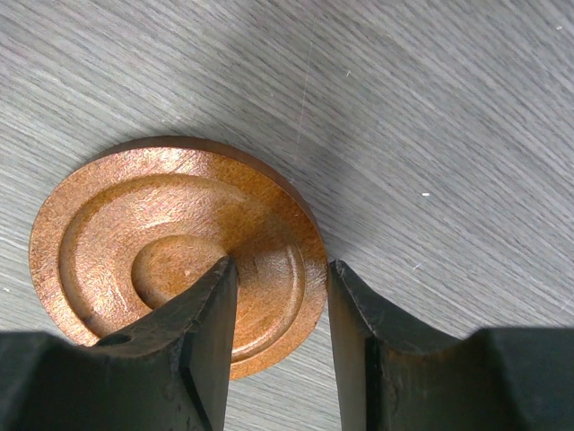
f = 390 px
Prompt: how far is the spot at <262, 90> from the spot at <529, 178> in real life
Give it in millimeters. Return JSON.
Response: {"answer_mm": 103}

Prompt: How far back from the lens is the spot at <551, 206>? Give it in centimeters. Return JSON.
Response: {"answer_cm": 14.8}

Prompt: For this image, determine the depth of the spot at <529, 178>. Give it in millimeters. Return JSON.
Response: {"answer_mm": 142}

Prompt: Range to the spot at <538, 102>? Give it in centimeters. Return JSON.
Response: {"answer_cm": 12.8}

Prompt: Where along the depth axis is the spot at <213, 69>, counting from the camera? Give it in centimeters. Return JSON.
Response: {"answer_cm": 11.9}

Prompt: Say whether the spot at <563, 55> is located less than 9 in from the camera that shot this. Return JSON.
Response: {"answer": true}

